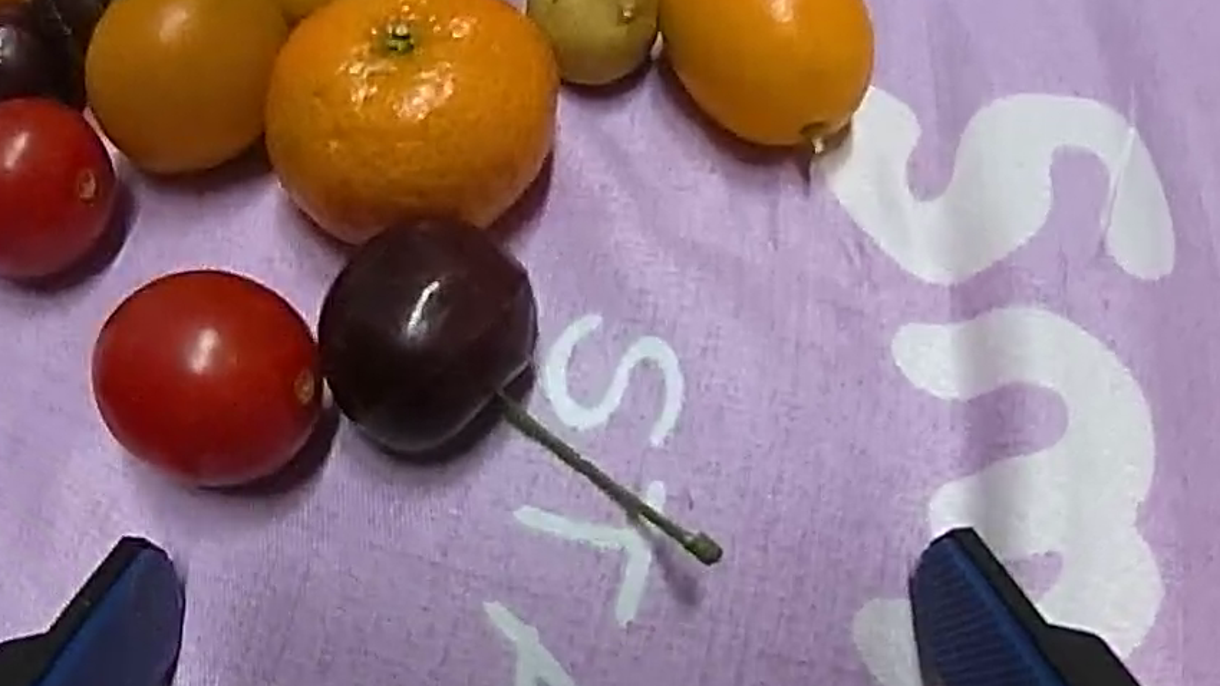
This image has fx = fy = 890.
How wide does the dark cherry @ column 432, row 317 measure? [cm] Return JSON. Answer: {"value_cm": 2.9}
